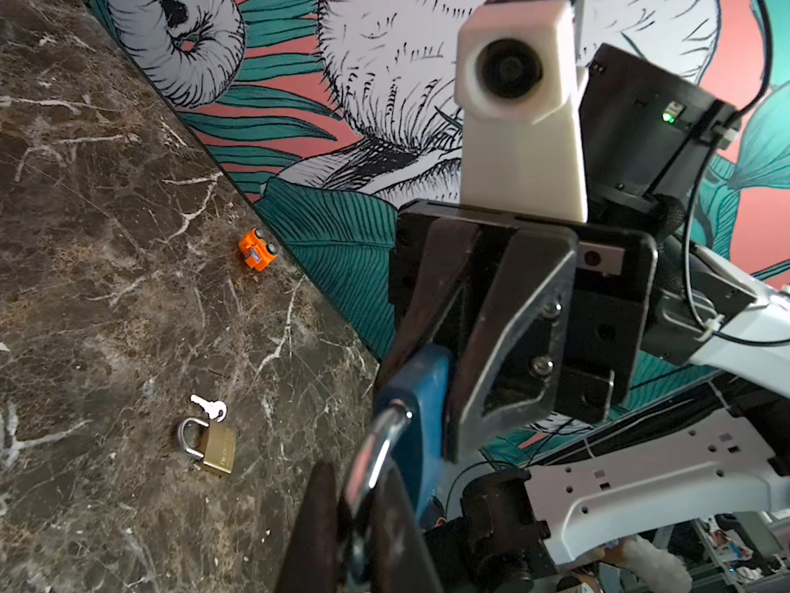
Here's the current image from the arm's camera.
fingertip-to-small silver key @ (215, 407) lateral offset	Left 11.5 cm.
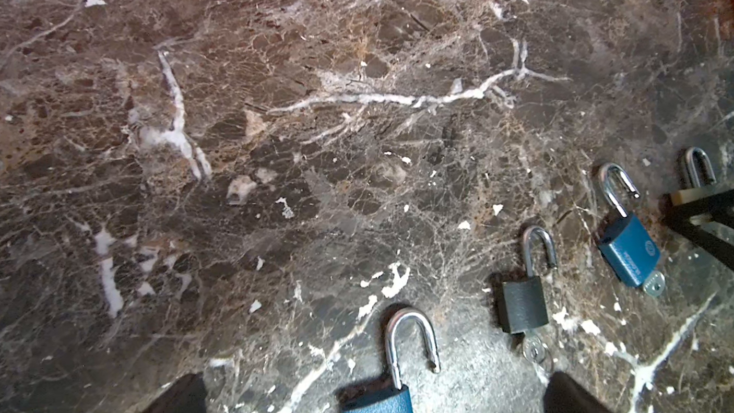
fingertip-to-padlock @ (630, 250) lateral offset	Right 18.2 cm.
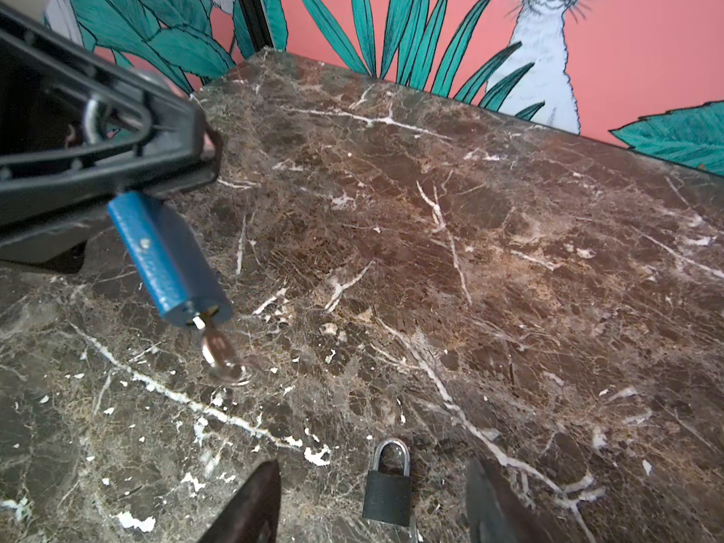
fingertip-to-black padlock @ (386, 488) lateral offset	Right 1.3 cm.
